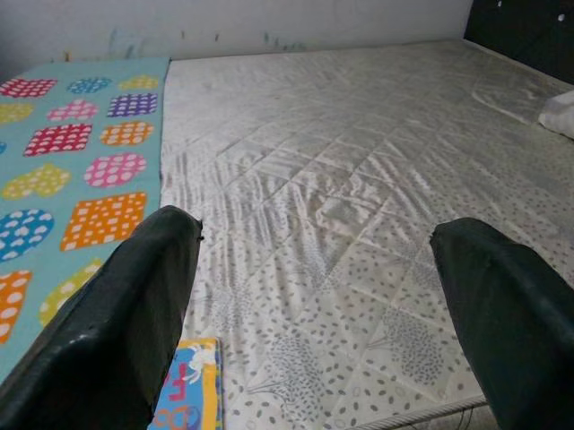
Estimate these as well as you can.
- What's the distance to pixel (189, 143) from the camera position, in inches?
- Around 34.1 inches
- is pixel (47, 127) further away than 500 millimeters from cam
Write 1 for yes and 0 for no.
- 1
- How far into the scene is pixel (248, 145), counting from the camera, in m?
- Around 0.857 meters
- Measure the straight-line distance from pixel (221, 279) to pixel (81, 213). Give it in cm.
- Around 32.4 centimeters
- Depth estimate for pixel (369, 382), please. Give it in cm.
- Around 42.7 centimeters
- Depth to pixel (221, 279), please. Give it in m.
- Around 0.550 meters
